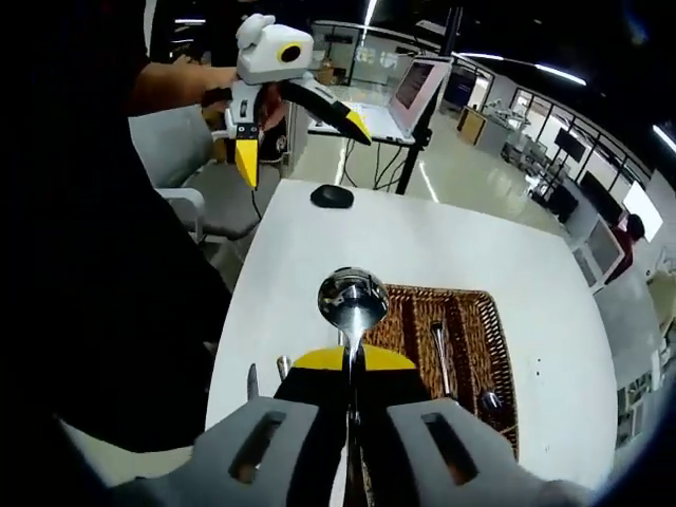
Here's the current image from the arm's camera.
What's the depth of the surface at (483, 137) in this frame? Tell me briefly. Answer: The surface at (483, 137) lies at roughly 3.817 m from the camera.
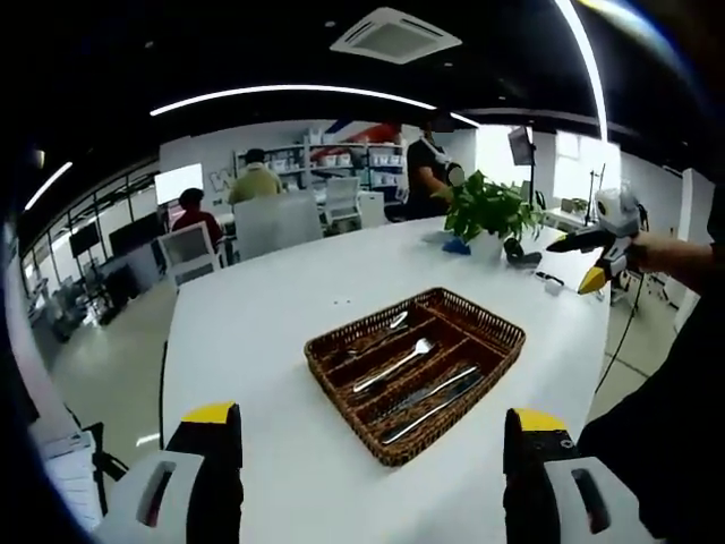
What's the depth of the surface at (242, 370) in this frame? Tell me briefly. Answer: The surface at (242, 370) lies at roughly 0.403 m from the camera.
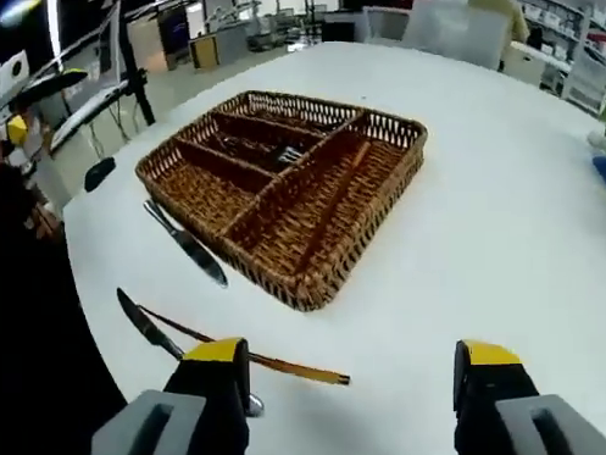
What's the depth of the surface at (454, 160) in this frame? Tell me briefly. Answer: The surface at (454, 160) lies at roughly 0.300 m from the camera.
